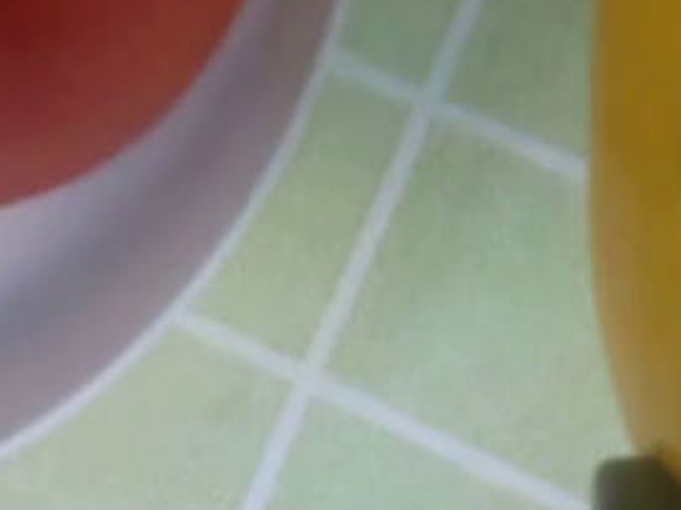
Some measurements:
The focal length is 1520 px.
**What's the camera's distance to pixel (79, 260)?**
0.227 metres

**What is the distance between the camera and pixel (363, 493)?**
0.221 metres

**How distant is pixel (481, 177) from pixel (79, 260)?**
0.060 metres

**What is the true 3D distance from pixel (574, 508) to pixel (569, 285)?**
0.032 metres

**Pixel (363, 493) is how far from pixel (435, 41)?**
0.066 metres

